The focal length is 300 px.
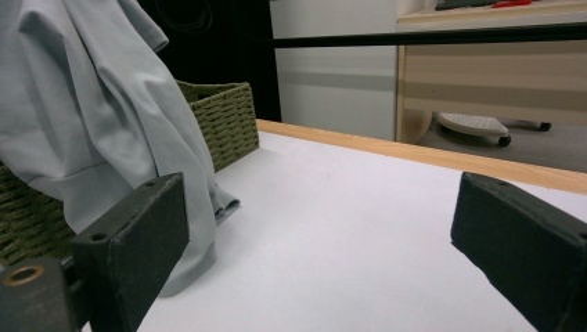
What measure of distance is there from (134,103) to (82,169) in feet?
0.278

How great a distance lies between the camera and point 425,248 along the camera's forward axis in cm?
29.3

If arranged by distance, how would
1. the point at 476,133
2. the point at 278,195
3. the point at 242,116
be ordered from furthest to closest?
the point at 476,133
the point at 242,116
the point at 278,195

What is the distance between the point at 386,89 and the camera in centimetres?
149.9

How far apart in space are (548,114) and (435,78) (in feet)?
1.467

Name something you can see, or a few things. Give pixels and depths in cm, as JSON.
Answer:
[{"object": "garment", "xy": [104, 109], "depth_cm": 27.6}, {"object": "basket", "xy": [222, 118], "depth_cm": 47.8}]

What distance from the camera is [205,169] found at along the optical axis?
0.316 metres

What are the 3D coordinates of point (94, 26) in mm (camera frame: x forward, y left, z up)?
(281, 187, 131)

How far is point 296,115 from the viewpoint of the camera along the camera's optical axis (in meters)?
1.909

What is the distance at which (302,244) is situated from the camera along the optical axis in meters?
0.320

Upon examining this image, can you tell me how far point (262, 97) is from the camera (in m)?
1.677

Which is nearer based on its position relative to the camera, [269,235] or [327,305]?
[327,305]

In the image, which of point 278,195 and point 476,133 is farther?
point 476,133

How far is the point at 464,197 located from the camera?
9.1 cm

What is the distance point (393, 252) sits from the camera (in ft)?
0.963

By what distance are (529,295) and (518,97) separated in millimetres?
1444

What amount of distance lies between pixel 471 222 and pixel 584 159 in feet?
6.040

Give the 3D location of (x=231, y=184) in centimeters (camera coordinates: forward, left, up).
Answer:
(45.2, 9.1, -2.8)
